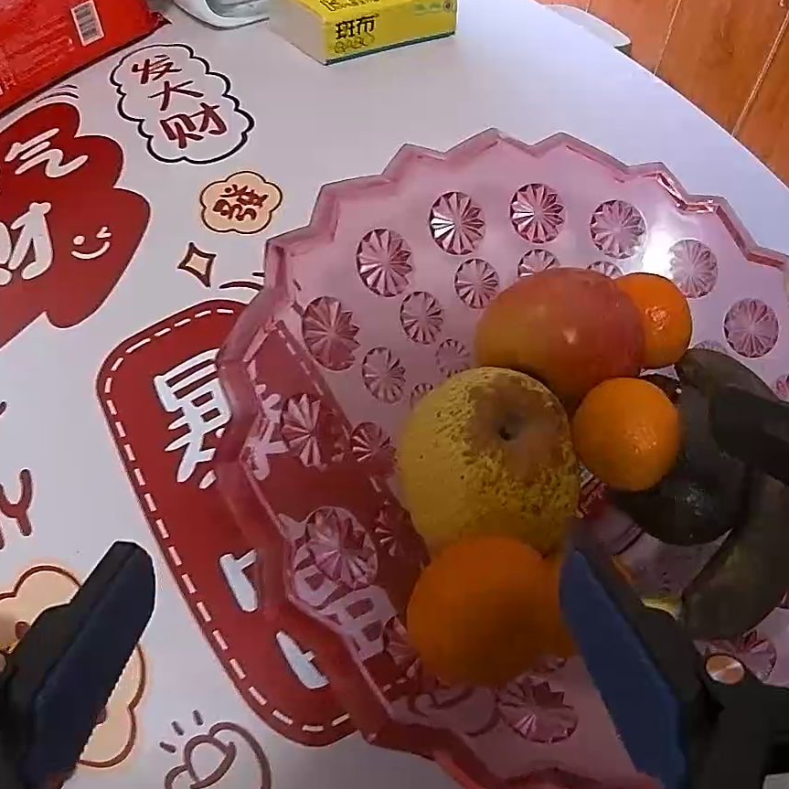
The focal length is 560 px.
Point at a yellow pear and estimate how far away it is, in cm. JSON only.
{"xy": [491, 462], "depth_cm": 16.9}
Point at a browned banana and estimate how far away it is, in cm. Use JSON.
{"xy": [746, 565], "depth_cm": 16.1}
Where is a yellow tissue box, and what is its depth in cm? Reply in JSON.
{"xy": [367, 8], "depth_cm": 36.4}
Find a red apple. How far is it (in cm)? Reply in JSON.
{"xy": [563, 333], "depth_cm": 20.0}
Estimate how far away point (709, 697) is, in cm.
6.3
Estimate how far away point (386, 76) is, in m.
0.389
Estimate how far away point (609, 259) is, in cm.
25.5
